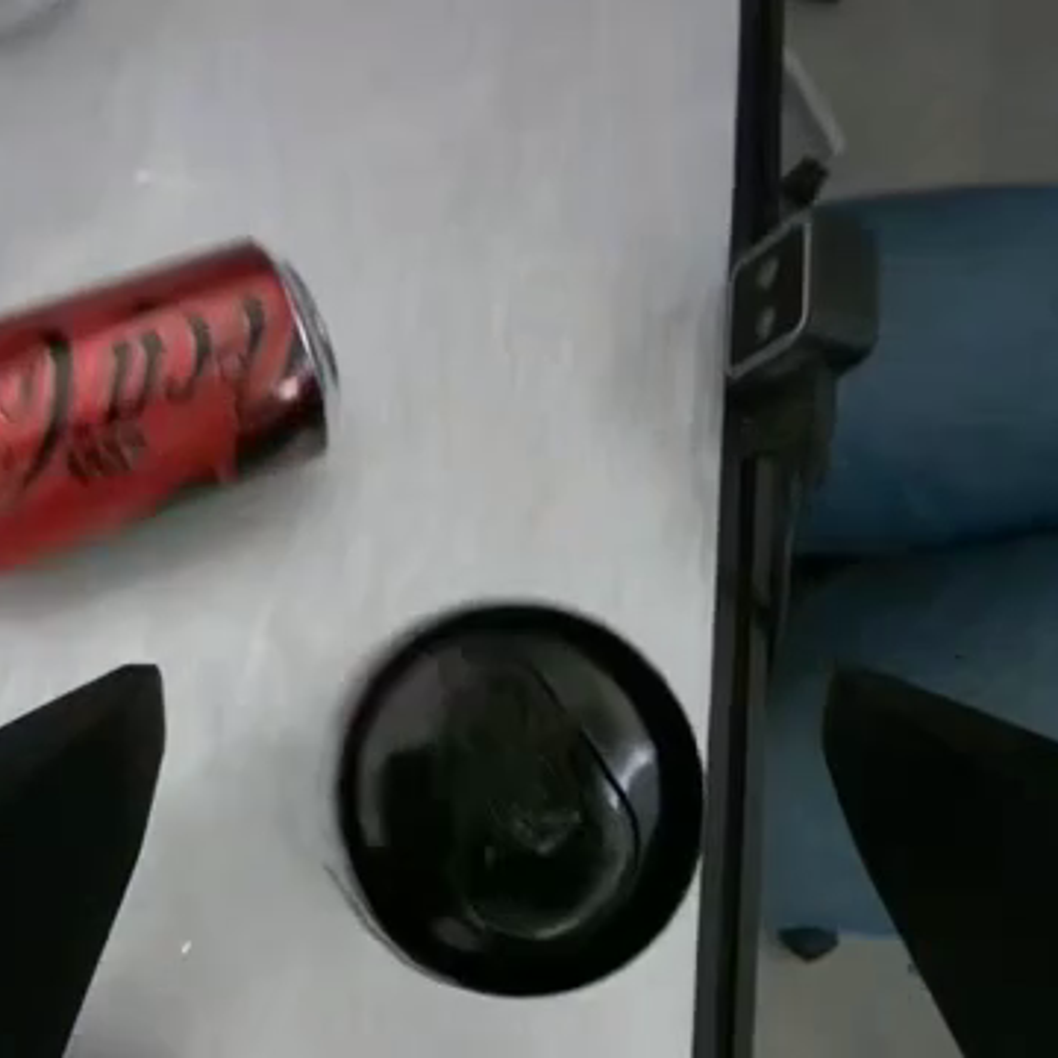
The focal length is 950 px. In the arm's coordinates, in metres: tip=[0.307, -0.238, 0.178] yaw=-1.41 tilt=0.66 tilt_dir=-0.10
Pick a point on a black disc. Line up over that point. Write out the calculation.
Black disc: pixel (524, 794)
Spot straight below the gripper: (425, 728)
Gap right in the image ~ 0.014 m
Gap up in the image ~ -0.009 m
Image right, in the arm's axes = (cos(yaw), sin(yaw)) = (cos(-1.41), sin(-1.41)) = (0.160, -0.987)
Image up, in the arm's axes = (-sin(yaw), cos(yaw)) = (0.987, 0.160)
Move = gap right * image right + gap up * image up = 0.014 * (0.160, -0.987) + (-0.009) * (0.987, 0.160) = (-0.007, -0.015) m
Target = tip + move = (0.307, -0.238) + (-0.007, -0.015) = (0.300, -0.253) m
Distance to move = sqrt((-0.007)**2 + (-0.015)**2) = 0.017 m
Lined up already (within 0.02 m)? 0.017 < 0.02, so yes
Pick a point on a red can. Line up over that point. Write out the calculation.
Red can: pixel (86, 412)
Spot straight below the gripper: (425, 728)
Gap right in the image ~ -0.064 m
Gap up in the image ~ 0.079 m
Image right, in the arm's axes = (cos(yaw), sin(yaw)) = (cos(-1.41), sin(-1.41)) = (0.160, -0.987)
Image up, in the arm's axes = (-sin(yaw), cos(yaw)) = (0.987, 0.160)
Move = gap right * image right + gap up * image up = -0.064 * (0.160, -0.987) + 0.079 * (0.987, 0.160) = (0.068, 0.076) m
Target = tip + move = (0.307, -0.238) + (0.068, 0.076) = (0.375, -0.162) m
Distance to move = sqrt(0.068**2 + 0.076**2) = 0.102 m
Lined up already (within 0.02 m)? 0.102 >= 0.02, so no
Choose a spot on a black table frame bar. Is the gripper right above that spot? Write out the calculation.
Black table frame bar: pixel (742, 589)
Spot straight below the gripper: (425, 728)
Gap right in the image ~ 0.140 m
Gap up in the image ~ 0.060 m
Image right, in the arm's axes = (cos(yaw), sin(yaw)) = (cos(-1.41), sin(-1.41)) = (0.160, -0.987)
Image up, in the arm's axes = (-sin(yaw), cos(yaw)) = (0.987, 0.160)
Move = gap right * image right + gap up * image up = 0.140 * (0.160, -0.987) + 0.060 * (0.987, 0.160) = (0.082, -0.129) m
Target = tip + move = (0.307, -0.238) + (0.082, -0.129) = (0.389, -0.367) m
Distance to move = sqrt(0.082**2 + (-0.129)**2) = 0.153 m
Lined up (within 0.02 m)? 0.153 >= 0.02, so no
